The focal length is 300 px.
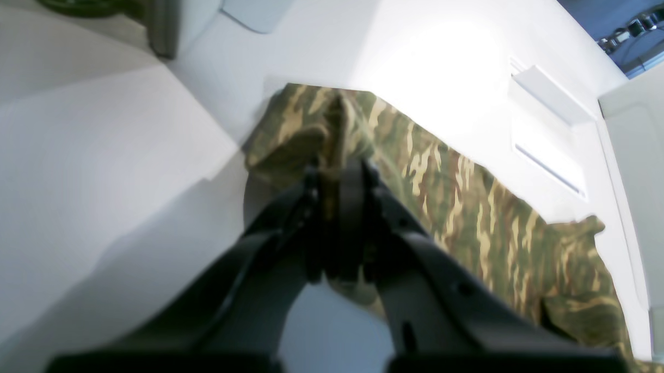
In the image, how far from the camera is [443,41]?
1.751ft

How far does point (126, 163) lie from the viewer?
245mm

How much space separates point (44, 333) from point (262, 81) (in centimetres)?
27.7

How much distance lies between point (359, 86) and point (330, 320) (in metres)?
0.288

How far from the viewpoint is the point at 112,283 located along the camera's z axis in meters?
0.212

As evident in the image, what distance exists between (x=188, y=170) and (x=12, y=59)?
6.23 inches

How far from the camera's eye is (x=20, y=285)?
0.191 meters

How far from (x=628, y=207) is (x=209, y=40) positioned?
985mm

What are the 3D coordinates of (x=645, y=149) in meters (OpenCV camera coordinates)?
(0.858, -0.102, 0.776)

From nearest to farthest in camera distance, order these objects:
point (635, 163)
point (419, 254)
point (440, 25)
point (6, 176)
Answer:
point (419, 254) < point (6, 176) < point (440, 25) < point (635, 163)

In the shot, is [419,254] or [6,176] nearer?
[419,254]

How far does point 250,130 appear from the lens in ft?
0.996

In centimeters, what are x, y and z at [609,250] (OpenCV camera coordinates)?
(58.2, 13.5, 59.4)

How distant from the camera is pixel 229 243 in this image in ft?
0.833

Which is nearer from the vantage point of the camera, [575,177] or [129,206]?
[129,206]

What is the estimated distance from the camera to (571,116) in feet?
2.360

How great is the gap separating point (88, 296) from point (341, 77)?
337 millimetres

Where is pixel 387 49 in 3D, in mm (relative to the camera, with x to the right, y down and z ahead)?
(84, -208, 451)

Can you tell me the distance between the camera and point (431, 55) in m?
0.500

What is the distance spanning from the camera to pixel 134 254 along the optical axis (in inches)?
8.82

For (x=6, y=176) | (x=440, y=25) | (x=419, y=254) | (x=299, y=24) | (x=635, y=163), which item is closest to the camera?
(x=419, y=254)

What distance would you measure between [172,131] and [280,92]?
0.121 meters
